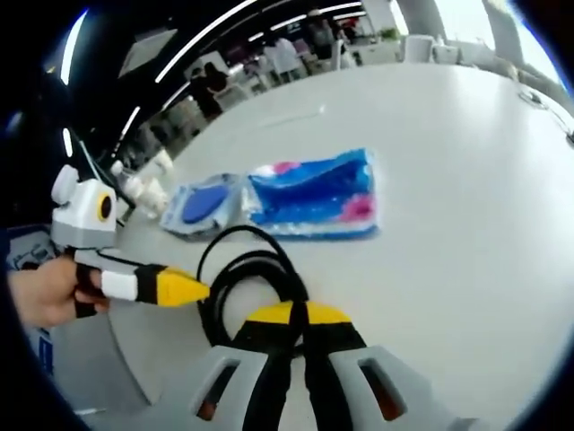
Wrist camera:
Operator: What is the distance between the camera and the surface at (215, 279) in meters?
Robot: Approx. 0.168m
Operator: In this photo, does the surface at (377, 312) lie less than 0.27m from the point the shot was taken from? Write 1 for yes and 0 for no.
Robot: 1
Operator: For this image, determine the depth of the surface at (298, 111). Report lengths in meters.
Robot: Approx. 0.415m
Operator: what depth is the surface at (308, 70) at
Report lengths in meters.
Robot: Approx. 2.616m
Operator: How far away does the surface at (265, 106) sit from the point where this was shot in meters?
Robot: Approx. 0.603m
